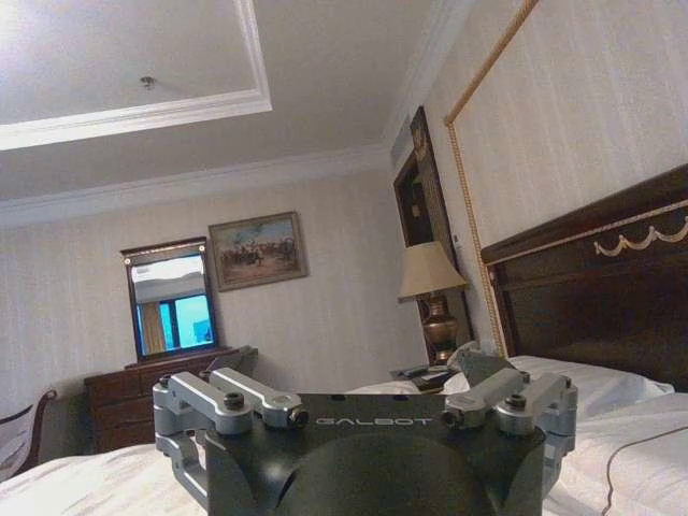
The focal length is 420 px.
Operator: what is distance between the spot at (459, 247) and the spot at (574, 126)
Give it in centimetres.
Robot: 123
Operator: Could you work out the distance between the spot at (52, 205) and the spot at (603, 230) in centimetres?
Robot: 413
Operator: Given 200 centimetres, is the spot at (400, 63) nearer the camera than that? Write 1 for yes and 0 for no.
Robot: 0
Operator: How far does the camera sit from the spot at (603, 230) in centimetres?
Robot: 126
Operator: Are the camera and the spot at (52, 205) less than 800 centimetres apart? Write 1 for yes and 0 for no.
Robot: 1
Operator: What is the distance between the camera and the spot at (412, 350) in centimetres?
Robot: 371
